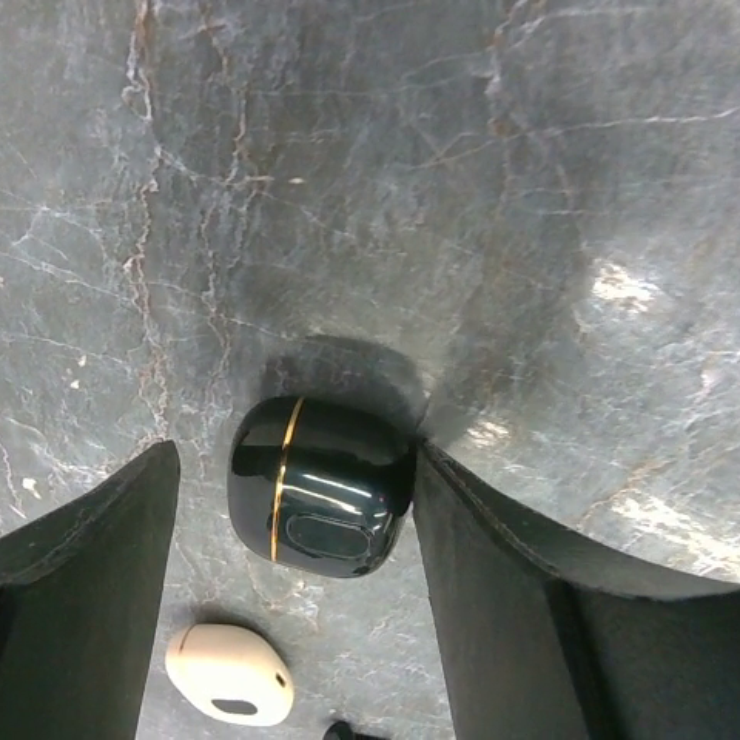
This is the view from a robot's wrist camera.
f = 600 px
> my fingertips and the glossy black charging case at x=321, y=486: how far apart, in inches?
0.7 in
